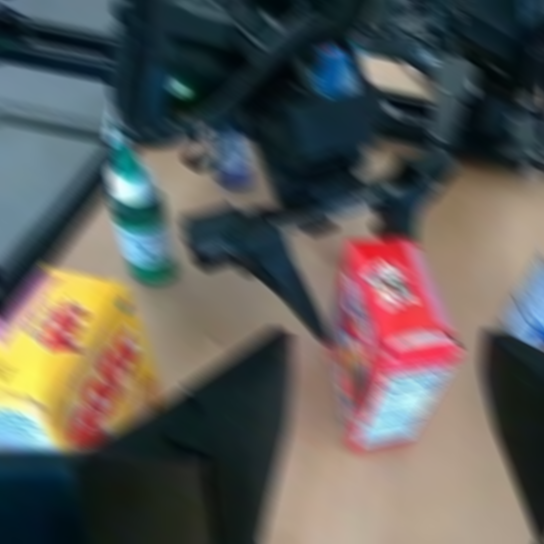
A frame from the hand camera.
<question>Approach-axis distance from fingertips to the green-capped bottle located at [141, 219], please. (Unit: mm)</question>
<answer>227 mm.</answer>
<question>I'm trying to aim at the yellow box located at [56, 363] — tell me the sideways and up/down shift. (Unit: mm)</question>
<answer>Left: 129 mm and down: 51 mm.</answer>
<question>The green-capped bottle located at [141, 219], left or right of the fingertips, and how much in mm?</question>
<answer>Left: 150 mm.</answer>
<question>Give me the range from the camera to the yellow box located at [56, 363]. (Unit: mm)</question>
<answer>199 mm.</answer>
